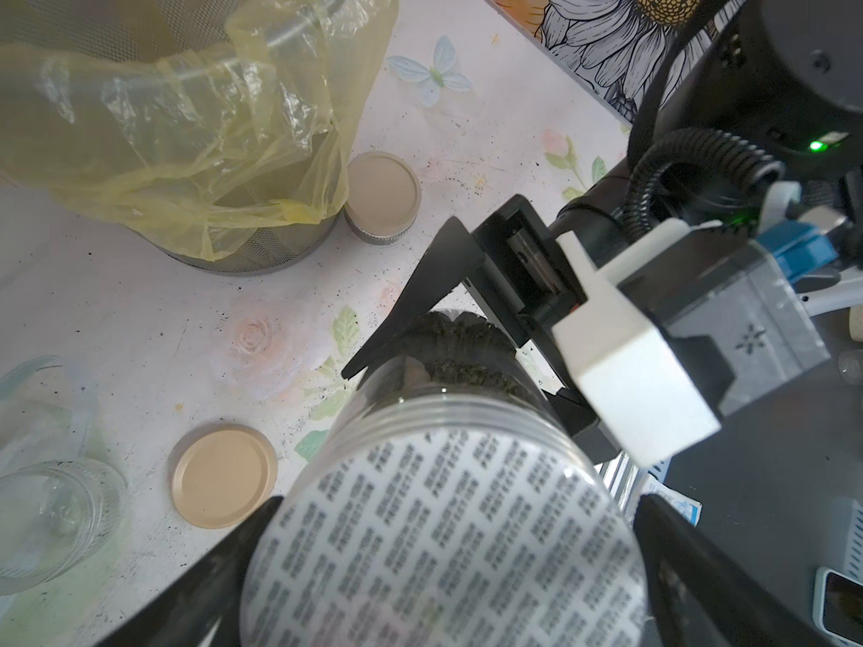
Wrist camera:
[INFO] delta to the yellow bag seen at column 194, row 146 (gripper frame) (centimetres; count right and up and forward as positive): (-10.8, 7.8, 9.2)
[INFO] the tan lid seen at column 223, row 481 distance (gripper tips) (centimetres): 33.5
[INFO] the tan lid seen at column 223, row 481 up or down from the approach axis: down
